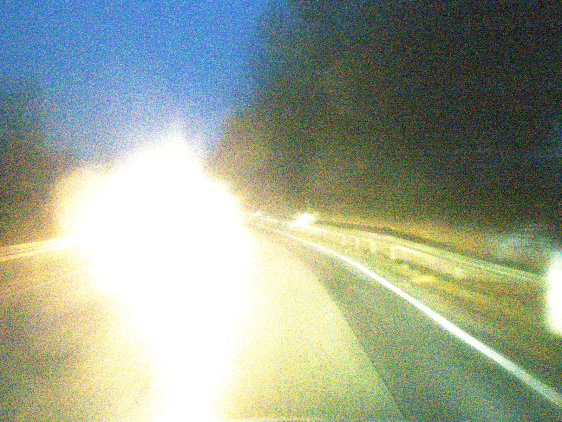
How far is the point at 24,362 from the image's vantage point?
6042 mm

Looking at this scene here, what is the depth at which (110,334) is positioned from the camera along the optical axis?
24.4 feet

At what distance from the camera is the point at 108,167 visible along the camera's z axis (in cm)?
4461

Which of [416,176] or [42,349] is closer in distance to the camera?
[42,349]

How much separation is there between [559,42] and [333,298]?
526cm

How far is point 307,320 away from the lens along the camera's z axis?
8.21 metres

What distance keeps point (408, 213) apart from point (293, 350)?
16779 mm

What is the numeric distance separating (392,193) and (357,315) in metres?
20.1

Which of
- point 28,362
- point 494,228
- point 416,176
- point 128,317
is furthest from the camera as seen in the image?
point 416,176

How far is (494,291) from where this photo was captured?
36.0 feet

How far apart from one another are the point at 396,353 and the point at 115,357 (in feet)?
10.2

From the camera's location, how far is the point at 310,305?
9.43 m

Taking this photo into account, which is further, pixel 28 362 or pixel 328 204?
pixel 328 204

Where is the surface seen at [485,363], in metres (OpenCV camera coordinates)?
(2.18, 1.55, 6.01)

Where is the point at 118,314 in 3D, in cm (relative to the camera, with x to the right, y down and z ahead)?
(-246, 150, 869)

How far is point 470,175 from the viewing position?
21.7 meters

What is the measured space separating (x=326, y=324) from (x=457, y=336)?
1744 millimetres

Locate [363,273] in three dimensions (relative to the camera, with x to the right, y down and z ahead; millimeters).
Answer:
(2042, 1487, 14066)

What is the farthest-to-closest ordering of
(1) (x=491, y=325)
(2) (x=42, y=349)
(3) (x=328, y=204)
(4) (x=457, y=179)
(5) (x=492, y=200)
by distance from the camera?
(3) (x=328, y=204) → (4) (x=457, y=179) → (5) (x=492, y=200) → (1) (x=491, y=325) → (2) (x=42, y=349)

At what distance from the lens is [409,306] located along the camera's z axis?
9550 mm

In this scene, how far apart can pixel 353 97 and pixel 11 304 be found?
875 inches

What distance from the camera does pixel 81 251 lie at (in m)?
18.0

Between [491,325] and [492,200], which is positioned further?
[492,200]
